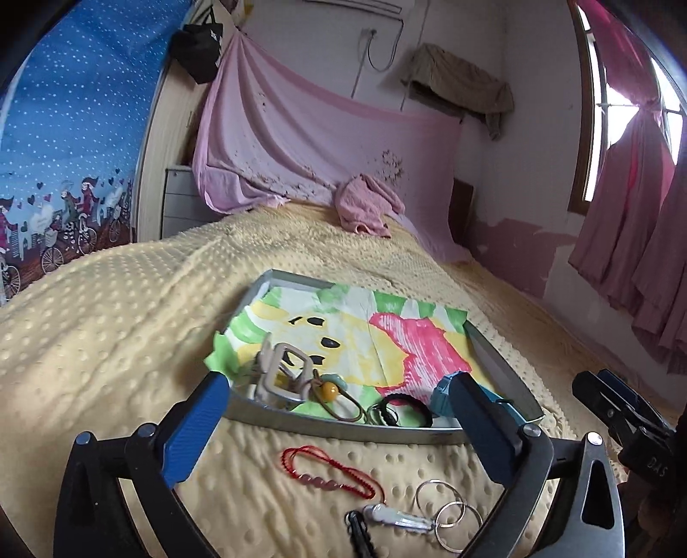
Along the camera's viewing axis, the pale clip at <397, 517> is 13 centimeters out.
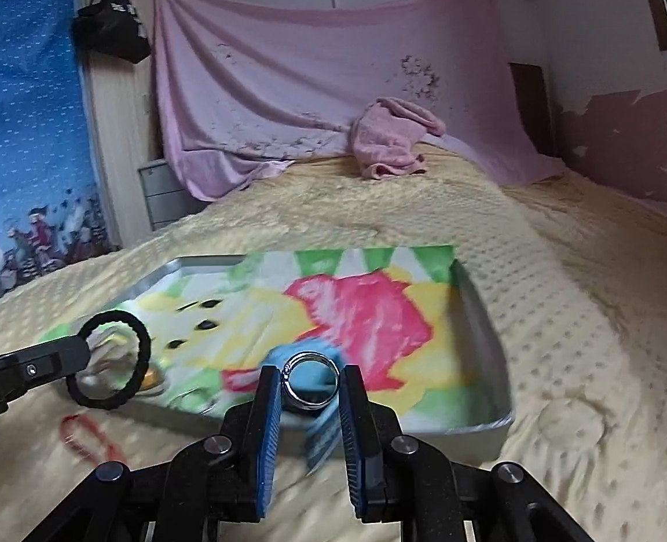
Along the camera's viewing axis, the yellow blanket at <591, 359> is 23 centimeters out.
